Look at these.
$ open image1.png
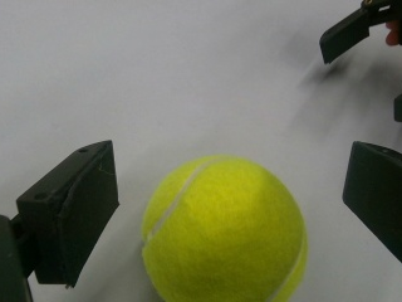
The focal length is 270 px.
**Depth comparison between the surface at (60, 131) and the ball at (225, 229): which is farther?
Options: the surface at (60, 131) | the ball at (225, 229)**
the surface at (60, 131)

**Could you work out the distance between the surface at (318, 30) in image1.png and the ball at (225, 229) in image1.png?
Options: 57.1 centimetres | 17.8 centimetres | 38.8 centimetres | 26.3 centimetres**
26.3 centimetres

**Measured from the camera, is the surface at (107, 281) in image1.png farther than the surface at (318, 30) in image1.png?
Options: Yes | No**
No

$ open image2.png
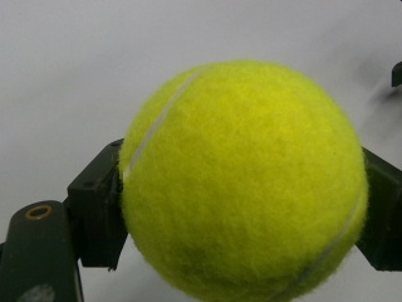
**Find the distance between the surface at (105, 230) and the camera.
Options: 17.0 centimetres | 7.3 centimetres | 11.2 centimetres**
7.3 centimetres

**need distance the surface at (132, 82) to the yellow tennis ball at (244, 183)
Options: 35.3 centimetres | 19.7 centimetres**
19.7 centimetres

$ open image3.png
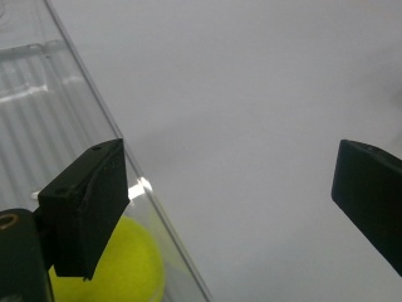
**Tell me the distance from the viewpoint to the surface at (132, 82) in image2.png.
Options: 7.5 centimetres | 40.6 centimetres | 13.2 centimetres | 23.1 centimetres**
23.1 centimetres

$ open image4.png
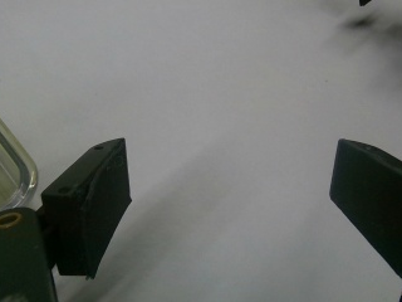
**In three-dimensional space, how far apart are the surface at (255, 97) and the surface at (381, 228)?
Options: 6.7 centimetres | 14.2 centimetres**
14.2 centimetres

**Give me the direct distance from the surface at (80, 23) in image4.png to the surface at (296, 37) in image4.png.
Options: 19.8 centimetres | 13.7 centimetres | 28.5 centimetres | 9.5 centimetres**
19.8 centimetres

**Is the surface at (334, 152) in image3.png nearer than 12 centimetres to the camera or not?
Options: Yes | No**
No

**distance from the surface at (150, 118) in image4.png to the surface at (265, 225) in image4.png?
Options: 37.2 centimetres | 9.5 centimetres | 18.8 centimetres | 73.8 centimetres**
9.5 centimetres

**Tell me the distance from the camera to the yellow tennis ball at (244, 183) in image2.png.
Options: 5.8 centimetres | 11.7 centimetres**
5.8 centimetres

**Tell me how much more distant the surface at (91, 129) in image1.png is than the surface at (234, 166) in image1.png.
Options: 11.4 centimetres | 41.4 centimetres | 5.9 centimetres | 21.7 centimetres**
5.9 centimetres

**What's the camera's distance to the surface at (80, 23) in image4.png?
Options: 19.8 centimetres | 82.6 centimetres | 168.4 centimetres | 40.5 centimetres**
19.8 centimetres

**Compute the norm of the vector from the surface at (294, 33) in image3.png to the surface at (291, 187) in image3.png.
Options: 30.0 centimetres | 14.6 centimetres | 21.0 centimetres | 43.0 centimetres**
21.0 centimetres

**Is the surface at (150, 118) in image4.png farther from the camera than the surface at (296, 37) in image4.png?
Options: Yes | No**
No

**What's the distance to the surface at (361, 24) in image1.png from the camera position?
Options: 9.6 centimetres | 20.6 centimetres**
20.6 centimetres

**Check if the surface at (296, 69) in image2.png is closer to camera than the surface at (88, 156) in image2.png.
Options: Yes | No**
No

